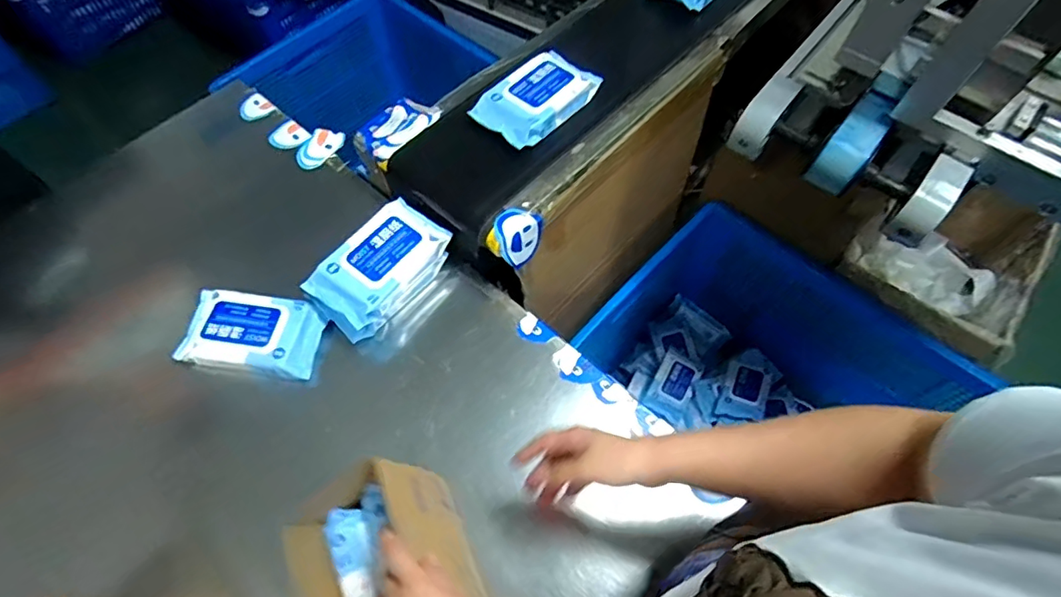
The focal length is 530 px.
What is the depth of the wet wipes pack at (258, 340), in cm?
73.0
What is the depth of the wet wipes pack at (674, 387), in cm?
136.9
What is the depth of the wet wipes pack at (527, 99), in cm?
80.5
